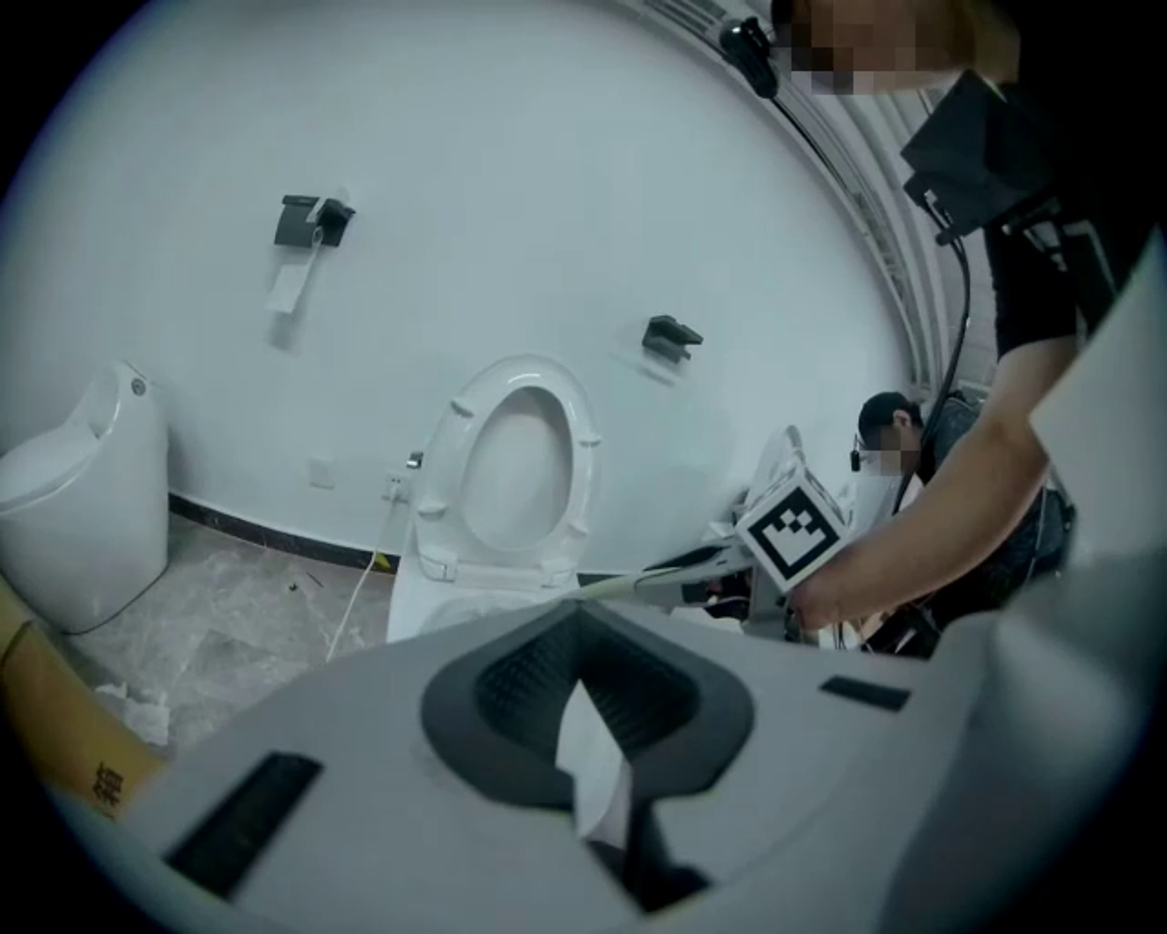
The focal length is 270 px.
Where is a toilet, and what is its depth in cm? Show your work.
Location: (504, 546)
Edges: (416, 489), (590, 522)
Apparent size = sqrt((590 - 416)**2 + (522 - 489)**2) = 177 px
True size ~ 34.3 cm
Distance = focal length * true size / apparent size = 270 * 34.3 / 177 = 52.3 cm
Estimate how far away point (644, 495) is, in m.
1.11
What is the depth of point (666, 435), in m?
1.04
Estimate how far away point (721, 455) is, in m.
1.18
